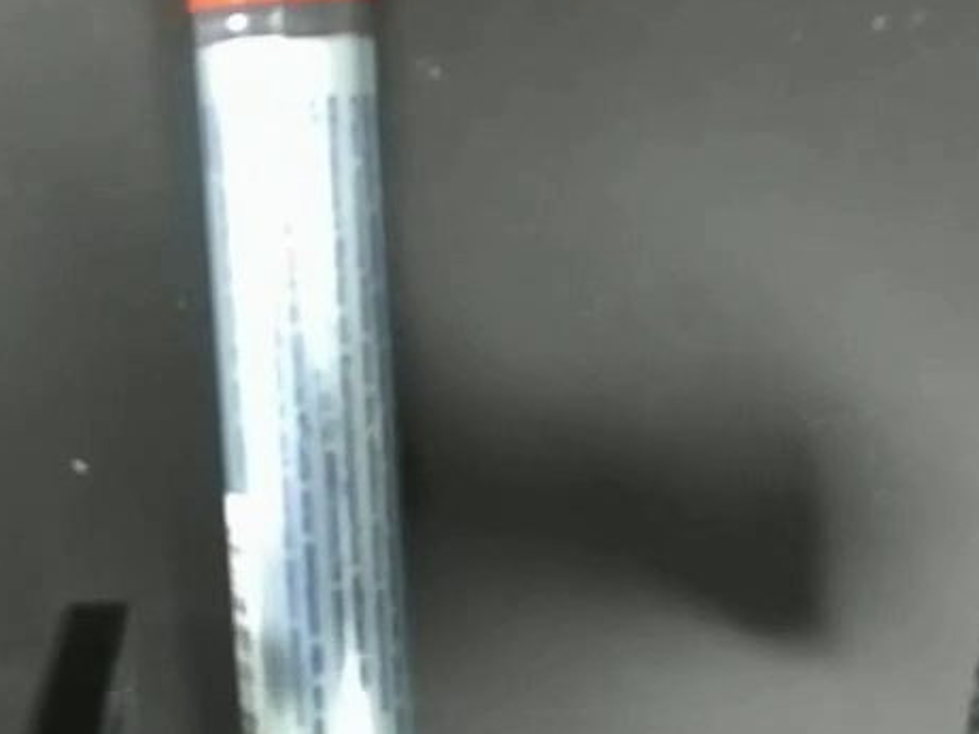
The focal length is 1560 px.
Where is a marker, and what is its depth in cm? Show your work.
Position in the image: (296, 344)
Opposite edges: (214, 304), (390, 295)
Apparent span = √((390 - 214)² + (304 - 295)²) = 176 px
True span ≈ 1.9 cm
Distance = focal length · true span / apparent span = 1560 · 1.9 / 176 = 16.8 cm
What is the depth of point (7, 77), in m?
0.165
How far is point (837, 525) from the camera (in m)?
0.184
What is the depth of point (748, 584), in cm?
18.5
